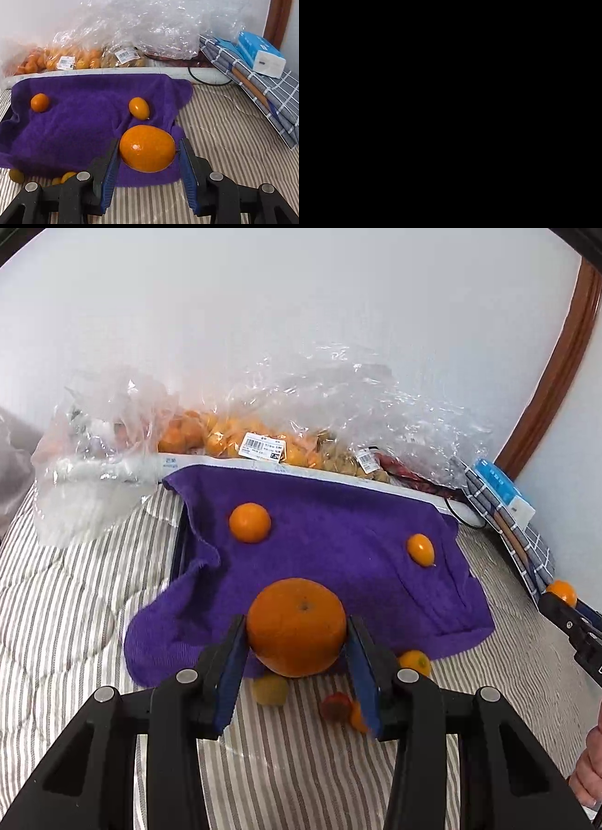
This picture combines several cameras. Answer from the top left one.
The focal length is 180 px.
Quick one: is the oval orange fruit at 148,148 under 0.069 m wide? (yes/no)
yes
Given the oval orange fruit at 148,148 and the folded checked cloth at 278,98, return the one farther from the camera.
folded checked cloth
